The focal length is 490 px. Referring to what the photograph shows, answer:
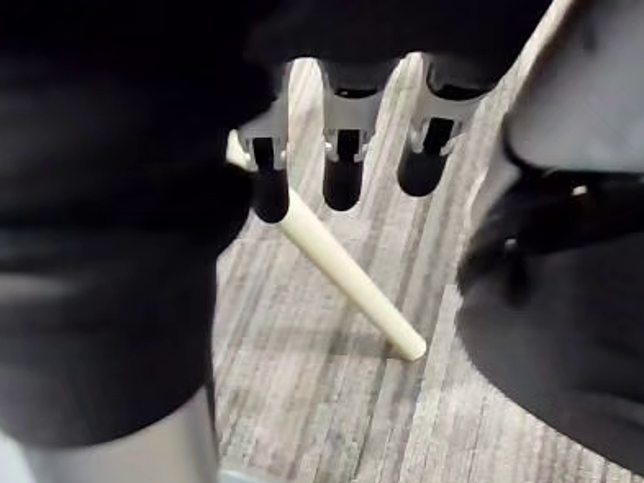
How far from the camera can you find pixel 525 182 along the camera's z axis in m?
0.074

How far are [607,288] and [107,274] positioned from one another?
6.0cm

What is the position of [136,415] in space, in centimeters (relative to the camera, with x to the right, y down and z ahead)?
(-2.3, 2.1, 5.9)

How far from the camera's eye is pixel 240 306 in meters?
0.611

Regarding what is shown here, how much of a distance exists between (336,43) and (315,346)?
469mm

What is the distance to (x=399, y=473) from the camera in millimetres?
408

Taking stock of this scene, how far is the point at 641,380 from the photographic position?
0.064 metres

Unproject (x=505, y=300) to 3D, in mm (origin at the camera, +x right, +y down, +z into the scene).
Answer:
(27, 9, 75)

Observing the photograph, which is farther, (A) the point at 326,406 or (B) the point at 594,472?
(A) the point at 326,406

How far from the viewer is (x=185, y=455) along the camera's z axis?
2.67 inches

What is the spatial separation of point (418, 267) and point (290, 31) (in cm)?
44.9

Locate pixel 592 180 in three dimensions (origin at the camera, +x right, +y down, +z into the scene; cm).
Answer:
(3.5, -0.8, 6.6)

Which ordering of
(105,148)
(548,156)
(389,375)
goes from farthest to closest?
(389,375), (548,156), (105,148)

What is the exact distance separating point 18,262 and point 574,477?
394 millimetres

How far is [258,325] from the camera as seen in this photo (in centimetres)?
58.1

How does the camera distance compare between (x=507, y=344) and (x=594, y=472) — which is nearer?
(x=507, y=344)

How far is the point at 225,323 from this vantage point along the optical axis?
608 millimetres

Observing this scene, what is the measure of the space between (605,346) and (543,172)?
0.025 meters

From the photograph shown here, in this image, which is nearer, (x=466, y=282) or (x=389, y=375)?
(x=466, y=282)

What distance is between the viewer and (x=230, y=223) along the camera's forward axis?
0.061m

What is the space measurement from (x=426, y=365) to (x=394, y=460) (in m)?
0.085

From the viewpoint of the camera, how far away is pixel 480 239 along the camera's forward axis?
80 mm

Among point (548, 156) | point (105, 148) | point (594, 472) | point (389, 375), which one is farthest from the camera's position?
point (389, 375)
